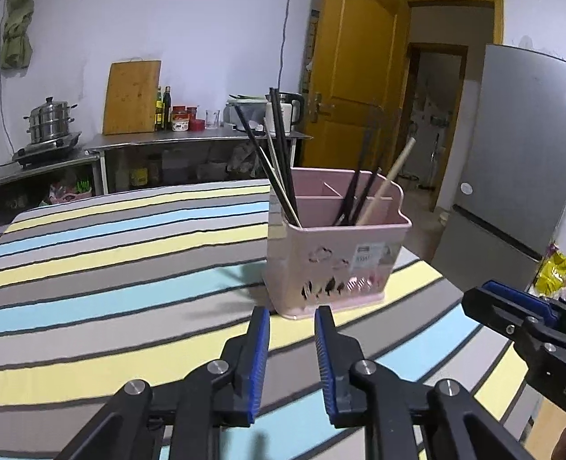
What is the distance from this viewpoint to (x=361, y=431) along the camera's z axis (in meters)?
0.174

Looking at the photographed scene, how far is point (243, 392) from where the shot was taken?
6.9 cm

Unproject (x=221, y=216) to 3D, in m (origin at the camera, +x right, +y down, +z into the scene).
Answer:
(-0.115, -0.025, 0.510)

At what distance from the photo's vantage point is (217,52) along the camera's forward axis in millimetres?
1438

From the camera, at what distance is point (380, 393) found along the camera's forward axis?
0.200 feet

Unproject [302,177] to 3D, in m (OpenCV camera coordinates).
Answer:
(0.023, -0.063, 0.324)

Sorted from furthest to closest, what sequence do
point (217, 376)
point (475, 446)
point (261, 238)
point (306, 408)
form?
point (261, 238) → point (306, 408) → point (217, 376) → point (475, 446)

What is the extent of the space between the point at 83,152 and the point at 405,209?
290.1 centimetres

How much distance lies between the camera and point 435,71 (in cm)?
272.2

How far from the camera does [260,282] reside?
13.71 inches

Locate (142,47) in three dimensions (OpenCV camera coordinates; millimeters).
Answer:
(-835, -1086, 1208)

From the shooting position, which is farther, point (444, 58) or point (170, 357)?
point (444, 58)

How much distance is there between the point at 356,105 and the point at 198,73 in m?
1.041

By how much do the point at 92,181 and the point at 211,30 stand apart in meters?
1.134

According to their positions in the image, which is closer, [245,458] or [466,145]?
[245,458]

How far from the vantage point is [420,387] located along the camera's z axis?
0.216 feet

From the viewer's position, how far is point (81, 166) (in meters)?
1.017

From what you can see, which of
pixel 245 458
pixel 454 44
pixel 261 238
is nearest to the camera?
pixel 245 458

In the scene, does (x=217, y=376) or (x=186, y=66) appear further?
(x=186, y=66)

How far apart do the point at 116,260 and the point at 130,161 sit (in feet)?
4.187

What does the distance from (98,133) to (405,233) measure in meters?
1.712

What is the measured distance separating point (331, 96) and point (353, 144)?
0.401m

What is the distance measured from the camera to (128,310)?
0.269 metres
